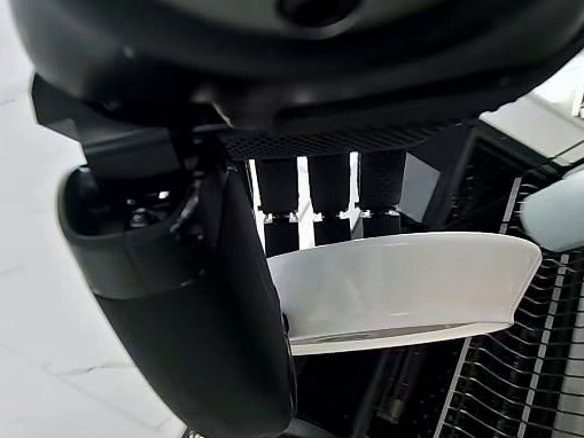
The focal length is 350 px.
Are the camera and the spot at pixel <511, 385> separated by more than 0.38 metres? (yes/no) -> yes
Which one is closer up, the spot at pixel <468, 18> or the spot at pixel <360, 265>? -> the spot at pixel <468, 18>
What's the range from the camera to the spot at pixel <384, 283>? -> 0.107 metres
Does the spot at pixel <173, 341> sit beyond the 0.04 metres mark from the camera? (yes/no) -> yes
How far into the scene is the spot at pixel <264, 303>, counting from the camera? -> 0.071 metres
